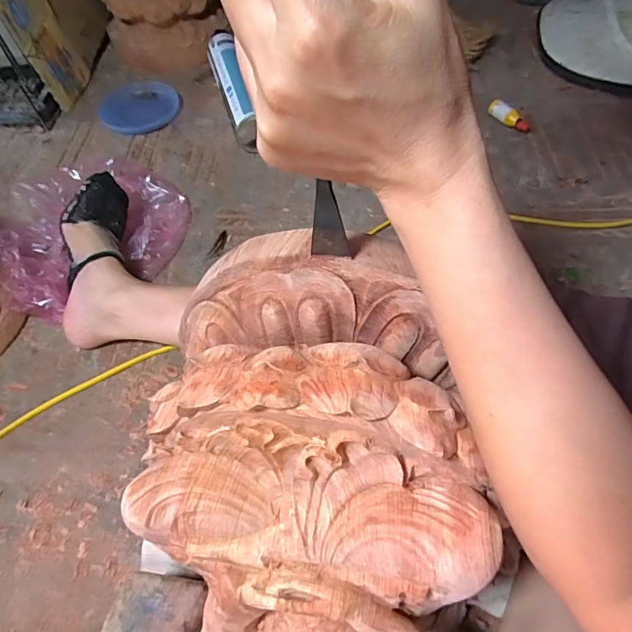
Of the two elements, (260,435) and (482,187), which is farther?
(260,435)

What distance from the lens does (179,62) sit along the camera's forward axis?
0.822 m

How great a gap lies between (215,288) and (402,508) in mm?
176

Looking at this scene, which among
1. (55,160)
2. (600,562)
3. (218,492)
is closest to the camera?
(600,562)

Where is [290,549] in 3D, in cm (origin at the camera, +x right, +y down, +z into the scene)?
(-1.4, 12.8, 24.4)

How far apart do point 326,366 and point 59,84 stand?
2.652 feet

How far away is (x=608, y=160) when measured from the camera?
2.215 ft

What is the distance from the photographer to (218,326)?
0.303 metres

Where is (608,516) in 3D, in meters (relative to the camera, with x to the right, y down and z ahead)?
(0.118, 0.081, 0.180)

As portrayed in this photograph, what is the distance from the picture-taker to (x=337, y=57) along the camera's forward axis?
13.7 cm

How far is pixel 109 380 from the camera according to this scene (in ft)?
1.688

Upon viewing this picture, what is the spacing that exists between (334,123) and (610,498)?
0.185 m

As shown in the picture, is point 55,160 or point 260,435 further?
point 55,160

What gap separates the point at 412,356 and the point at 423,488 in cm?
7.7

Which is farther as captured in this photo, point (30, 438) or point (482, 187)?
point (30, 438)

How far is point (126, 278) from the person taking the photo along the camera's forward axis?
51.1 centimetres

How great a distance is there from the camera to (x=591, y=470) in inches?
7.22

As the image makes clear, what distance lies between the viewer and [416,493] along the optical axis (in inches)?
9.13

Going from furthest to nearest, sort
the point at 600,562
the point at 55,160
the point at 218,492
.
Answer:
the point at 55,160
the point at 218,492
the point at 600,562

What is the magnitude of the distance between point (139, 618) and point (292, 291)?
0.853 feet

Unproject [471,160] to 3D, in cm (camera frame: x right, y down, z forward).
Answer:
(6.0, -6.0, 17.1)

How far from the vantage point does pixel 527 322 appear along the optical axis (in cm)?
18.3

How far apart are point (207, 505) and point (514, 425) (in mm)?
172
